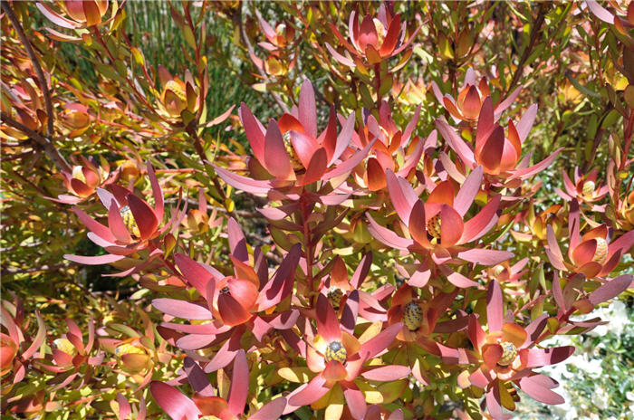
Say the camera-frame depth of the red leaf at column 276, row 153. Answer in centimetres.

37.5 centimetres, roughly.

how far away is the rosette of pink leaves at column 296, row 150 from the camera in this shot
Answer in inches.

The camera is 15.3 inches from the rosette of pink leaves at column 296, row 150.

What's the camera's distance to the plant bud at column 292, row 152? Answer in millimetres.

The depth is 417 millimetres.

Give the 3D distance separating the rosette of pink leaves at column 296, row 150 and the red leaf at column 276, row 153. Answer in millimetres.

Estimated: 19 millimetres.

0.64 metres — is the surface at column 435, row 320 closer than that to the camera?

Yes.

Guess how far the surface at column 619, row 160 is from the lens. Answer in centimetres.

The surface at column 619, row 160 sits about 57.0 centimetres away.

